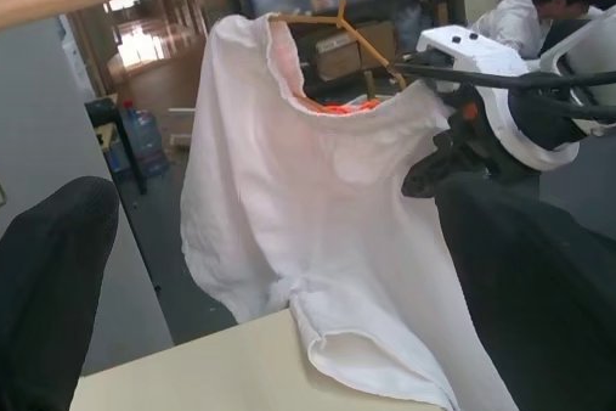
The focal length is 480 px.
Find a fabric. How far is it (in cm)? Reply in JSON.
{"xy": [300, 221], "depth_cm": 47.3}
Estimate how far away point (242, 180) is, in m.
0.492
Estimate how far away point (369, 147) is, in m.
0.390
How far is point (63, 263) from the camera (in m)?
0.072
